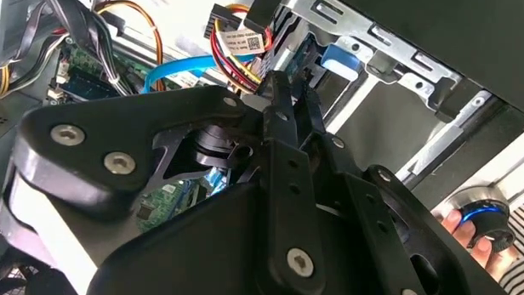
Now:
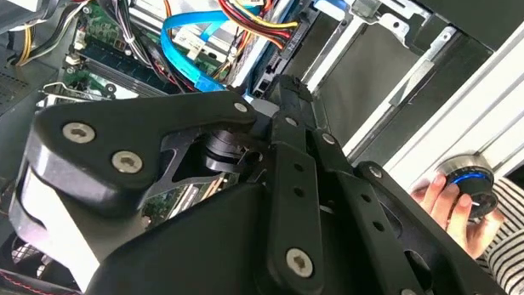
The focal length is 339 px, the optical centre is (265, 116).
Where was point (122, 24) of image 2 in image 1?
[104, 63]
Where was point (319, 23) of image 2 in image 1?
[326, 80]
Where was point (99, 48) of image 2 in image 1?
[84, 81]
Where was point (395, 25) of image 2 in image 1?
[418, 85]
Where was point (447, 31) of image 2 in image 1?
[481, 95]
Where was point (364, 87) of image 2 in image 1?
[375, 132]
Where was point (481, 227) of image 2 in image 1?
[495, 262]
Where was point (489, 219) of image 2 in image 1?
[503, 256]
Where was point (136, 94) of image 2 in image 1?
hidden
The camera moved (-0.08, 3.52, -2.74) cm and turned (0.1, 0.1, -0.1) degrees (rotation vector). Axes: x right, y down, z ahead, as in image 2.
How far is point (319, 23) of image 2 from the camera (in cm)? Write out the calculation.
In image 1: (326, 80)
Lens distortion: small
Without the rotation = (326, 80) rotated by (-0.1, -0.1, 0.1) degrees = (325, 81)
Shift in y = 81 - 23 = 58 px
Pixels from centre = 81 - 116 = -35 px
Depth = (focal length * move down - pixels from centre * move ahead) / shift = (339 * 3.52 - (-35) * (-2.74)) / 58 = (1193.28 - 95.9) / 58 = 1097.38 / 58 = 18.9 cm
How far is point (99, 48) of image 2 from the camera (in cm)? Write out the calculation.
In image 1: (84, 81)
Lens distortion: small
Without the rotation = (84, 81) rotated by (-0.1, -0.1, 0.1) degrees = (83, 81)
Shift in y = 81 - 48 = 33 px
Pixels from centre = 81 - 116 = -35 px
Depth = (focal length * move down - pixels from centre * move ahead) / shift = (339 * 3.52 - (-35) * (-2.74)) / 33 = (1193.28 - 95.9) / 33 = 1097.38 / 33 = 33.3 cm
